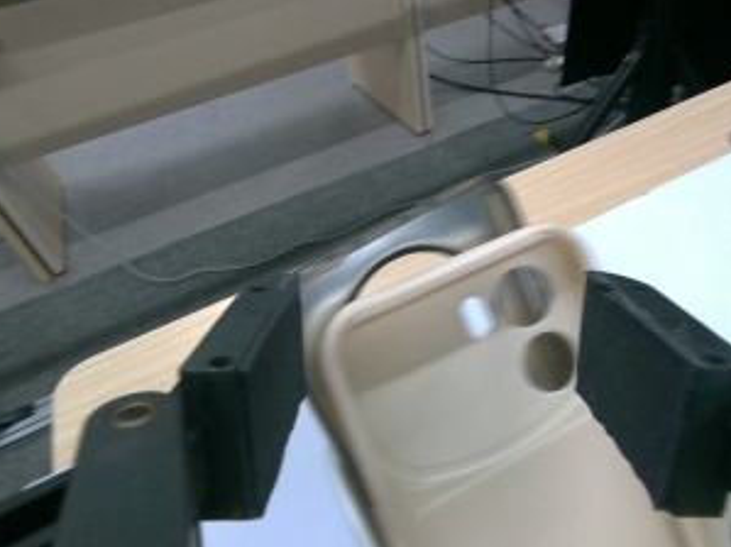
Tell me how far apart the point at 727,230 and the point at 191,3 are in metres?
1.346

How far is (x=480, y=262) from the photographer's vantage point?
0.481 feet

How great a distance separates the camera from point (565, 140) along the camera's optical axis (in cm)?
161.1

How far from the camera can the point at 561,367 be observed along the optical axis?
155mm

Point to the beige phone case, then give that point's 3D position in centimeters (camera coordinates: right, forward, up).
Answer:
(470, 409), at (3.0, 15.0, -3.9)

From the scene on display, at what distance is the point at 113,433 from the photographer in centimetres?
6.5

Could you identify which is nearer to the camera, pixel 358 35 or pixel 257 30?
pixel 257 30

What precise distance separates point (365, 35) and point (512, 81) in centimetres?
70.2

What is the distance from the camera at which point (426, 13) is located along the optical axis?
154.4 centimetres

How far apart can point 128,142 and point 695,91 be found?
1954mm

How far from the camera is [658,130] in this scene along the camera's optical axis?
1.438 feet

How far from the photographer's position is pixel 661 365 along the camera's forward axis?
75 millimetres

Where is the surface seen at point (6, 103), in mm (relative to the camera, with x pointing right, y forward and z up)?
(-834, 1284, 396)

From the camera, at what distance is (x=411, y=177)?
1.619 m

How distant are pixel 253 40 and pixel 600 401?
1.512m

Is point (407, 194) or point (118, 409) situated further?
point (407, 194)

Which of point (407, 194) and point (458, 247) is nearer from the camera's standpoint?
point (458, 247)

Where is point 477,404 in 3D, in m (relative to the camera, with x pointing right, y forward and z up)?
(0.033, 0.151, -0.038)
